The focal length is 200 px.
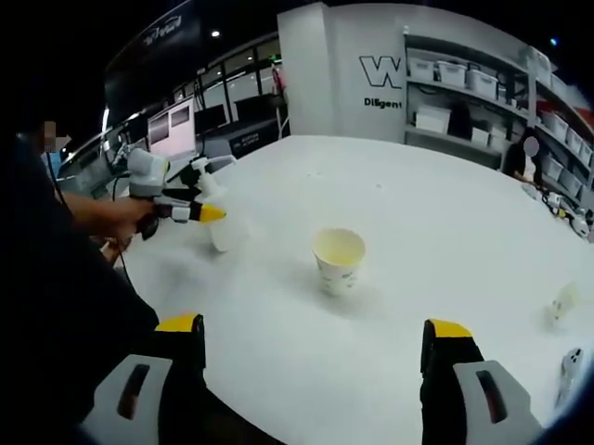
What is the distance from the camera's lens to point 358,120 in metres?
2.41

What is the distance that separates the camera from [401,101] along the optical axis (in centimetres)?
190.5

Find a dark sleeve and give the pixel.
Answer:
(65, 306)

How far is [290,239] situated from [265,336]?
20.6cm

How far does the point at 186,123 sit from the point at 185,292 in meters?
0.67

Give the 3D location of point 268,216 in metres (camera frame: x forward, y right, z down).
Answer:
(0.477, -0.083, -0.034)

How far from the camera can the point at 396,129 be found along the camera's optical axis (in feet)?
7.18

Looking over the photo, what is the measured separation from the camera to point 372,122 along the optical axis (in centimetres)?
232.7

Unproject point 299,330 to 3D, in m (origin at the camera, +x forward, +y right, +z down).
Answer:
(0.248, -0.004, 0.139)

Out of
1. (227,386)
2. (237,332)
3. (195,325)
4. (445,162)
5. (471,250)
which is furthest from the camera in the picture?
(445,162)

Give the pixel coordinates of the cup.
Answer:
(339, 260)

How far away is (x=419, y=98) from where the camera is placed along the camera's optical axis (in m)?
1.70

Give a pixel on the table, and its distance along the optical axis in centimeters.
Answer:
(418, 204), 46.2 centimeters

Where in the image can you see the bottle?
(221, 222)

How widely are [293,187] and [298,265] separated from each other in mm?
306

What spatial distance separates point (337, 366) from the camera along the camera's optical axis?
0.656 feet

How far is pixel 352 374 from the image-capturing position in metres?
0.19

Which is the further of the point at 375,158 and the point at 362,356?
the point at 375,158

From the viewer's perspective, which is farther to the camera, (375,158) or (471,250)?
(375,158)

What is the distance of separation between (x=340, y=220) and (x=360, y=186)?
18.1 centimetres

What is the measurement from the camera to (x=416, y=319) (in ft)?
0.76
